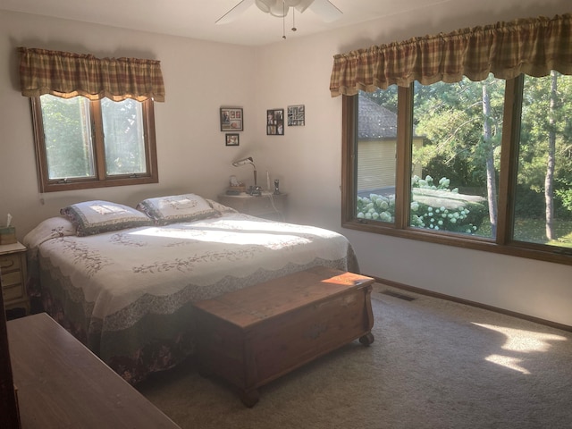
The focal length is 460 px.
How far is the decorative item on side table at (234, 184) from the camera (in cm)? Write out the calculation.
Edge pixels: (226, 190), (246, 190)
Physical size ≈ 21.9 cm
Size in pixels = 246 - 226 = 20 px
Depth = focal length * physical size / size in pixels = 460 * 21.9 / 20 = 503.7 cm
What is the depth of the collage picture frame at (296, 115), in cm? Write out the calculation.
Edge pixels: (296, 104), (296, 126)
Physical size ≈ 23.0 cm
Size in pixels = 126 - 104 = 22 px
Depth = focal length * physical size / size in pixels = 460 * 23.0 / 22 = 480.9 cm
